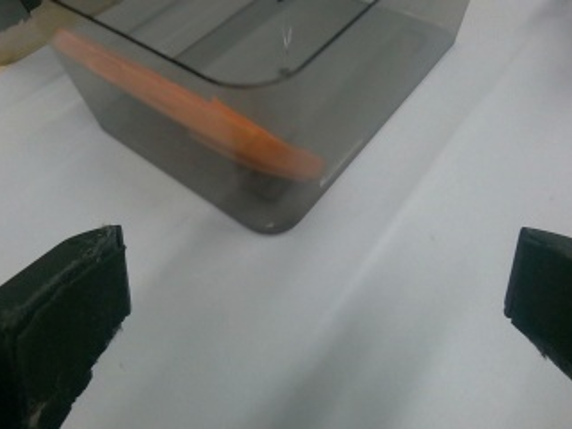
* **distance camera to the spot at x=376, y=297:** 190mm
* **farther target (the spot at x=403, y=404, the spot at x=190, y=163):** the spot at x=190, y=163
* **farther of the spot at x=558, y=242 and the spot at x=361, y=99:** the spot at x=361, y=99
* **the spot at x=177, y=54 compared to the spot at x=299, y=315, nearer:** the spot at x=299, y=315
* **distance from the spot at x=177, y=54 to the spot at x=361, y=99:** 173mm
